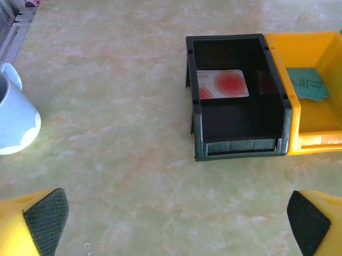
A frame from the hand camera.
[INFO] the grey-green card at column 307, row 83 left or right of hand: right
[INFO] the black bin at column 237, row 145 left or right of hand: right
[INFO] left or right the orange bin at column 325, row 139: right
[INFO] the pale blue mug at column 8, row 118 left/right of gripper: left
